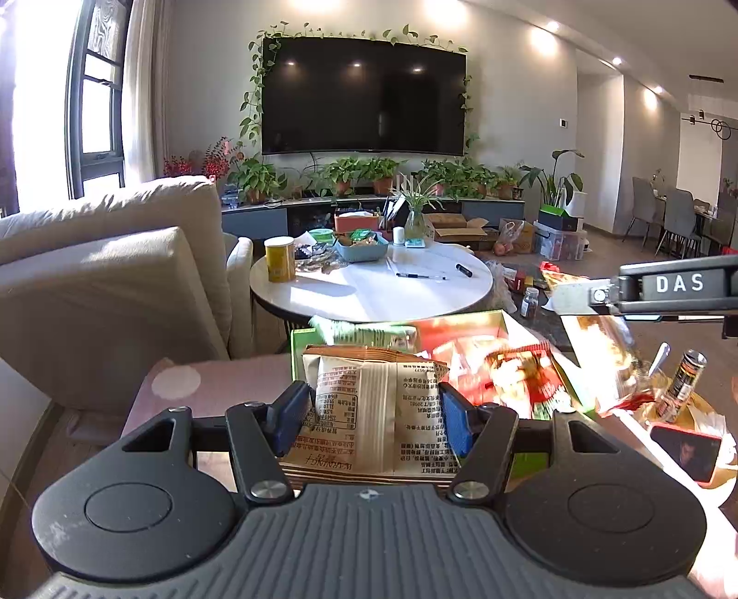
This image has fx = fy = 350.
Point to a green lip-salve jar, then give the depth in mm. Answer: This image doesn't seem to have a green lip-salve jar in it.
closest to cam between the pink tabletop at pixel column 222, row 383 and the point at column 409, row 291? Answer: Between the point at column 409, row 291 and the pink tabletop at pixel column 222, row 383, the nearer to the camera turns out to be the pink tabletop at pixel column 222, row 383.
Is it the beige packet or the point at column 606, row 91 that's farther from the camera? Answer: Seen from the camera, of the beige packet and the point at column 606, row 91 the further one is the point at column 606, row 91.
